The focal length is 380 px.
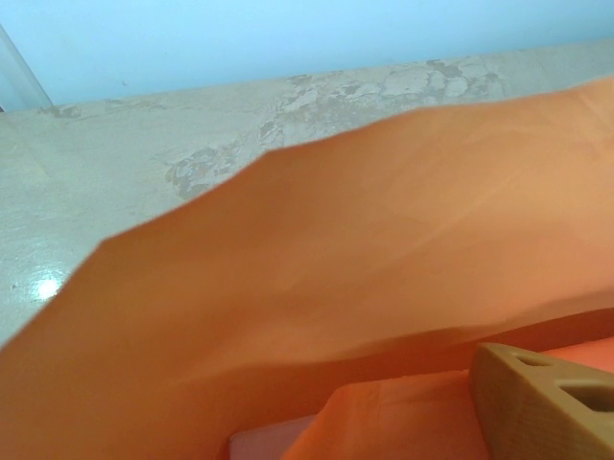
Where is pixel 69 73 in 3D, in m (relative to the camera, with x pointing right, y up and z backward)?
(-0.291, 0.192, -0.460)

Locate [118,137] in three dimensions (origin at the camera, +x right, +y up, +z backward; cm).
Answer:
(-19.5, 9.5, -39.2)

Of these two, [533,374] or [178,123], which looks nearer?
[533,374]

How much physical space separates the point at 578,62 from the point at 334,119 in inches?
12.56

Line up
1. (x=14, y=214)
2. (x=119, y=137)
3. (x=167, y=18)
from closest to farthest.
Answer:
(x=14, y=214) → (x=119, y=137) → (x=167, y=18)

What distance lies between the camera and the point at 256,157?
36.6 cm

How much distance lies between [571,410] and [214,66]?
1.668ft

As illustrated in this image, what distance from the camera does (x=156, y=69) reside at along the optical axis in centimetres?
47.2

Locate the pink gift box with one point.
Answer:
(257, 448)

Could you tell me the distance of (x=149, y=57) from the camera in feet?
1.51

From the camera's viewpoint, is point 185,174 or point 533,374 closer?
point 533,374

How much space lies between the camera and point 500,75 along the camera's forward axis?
0.44 meters

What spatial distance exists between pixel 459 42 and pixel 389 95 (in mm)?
183

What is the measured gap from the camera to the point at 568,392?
7.0 cm

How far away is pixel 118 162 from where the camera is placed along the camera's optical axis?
1.209 ft

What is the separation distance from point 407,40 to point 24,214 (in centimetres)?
48.7

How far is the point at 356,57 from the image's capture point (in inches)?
19.81

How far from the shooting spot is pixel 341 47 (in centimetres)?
48.9
